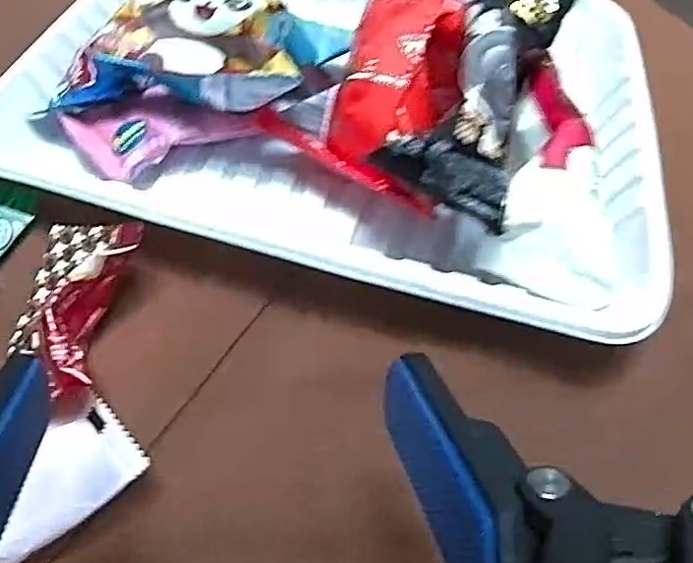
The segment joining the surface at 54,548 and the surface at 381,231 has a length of 147 millimeters.
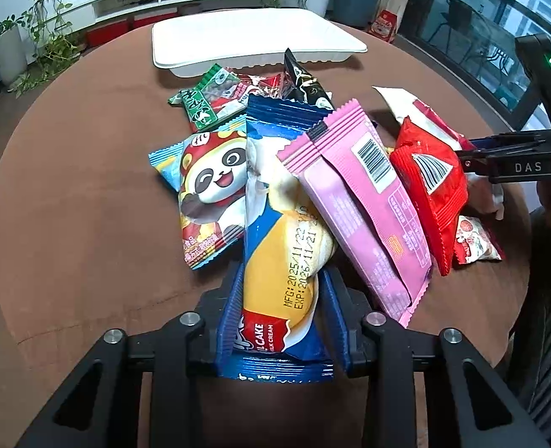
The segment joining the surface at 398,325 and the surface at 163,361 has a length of 69 millimeters.
